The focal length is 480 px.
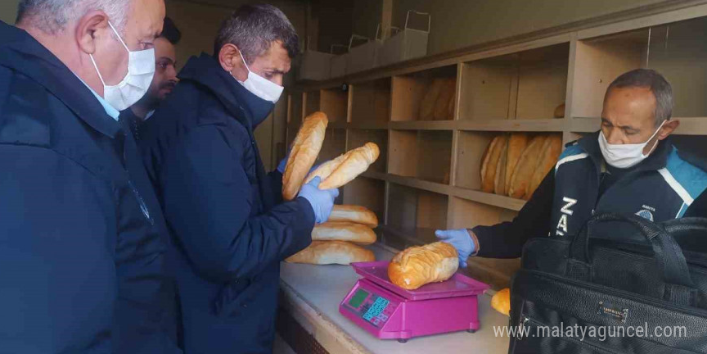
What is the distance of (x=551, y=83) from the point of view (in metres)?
2.41

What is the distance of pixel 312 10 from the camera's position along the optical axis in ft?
16.6

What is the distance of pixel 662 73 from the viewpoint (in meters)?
1.78

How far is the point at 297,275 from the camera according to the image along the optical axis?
77.9 inches

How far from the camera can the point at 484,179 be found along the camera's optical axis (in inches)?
94.1

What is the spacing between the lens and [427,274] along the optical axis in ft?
4.66

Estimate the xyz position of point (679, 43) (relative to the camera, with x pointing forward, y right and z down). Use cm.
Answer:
(162, 110, -45)

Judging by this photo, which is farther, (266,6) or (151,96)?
(151,96)

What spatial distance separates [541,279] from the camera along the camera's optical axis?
3.43 ft

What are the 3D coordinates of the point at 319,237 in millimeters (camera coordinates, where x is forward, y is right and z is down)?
(2211, -157, 278)

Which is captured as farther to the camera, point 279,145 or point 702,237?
point 279,145

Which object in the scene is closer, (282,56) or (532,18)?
(282,56)

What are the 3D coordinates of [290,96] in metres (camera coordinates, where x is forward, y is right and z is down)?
(4.51, -0.59, -0.76)

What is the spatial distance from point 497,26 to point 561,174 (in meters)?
1.48

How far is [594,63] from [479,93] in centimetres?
71

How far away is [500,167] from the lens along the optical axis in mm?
2305

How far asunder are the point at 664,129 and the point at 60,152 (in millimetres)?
1580

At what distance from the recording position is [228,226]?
1.27 m

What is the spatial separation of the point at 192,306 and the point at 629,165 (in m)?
1.43

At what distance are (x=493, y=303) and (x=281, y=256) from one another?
2.20ft

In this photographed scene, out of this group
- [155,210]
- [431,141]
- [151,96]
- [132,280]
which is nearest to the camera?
[132,280]

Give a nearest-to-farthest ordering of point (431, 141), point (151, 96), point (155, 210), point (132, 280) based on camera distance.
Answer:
point (132, 280)
point (155, 210)
point (151, 96)
point (431, 141)

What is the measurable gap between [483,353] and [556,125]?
0.95m
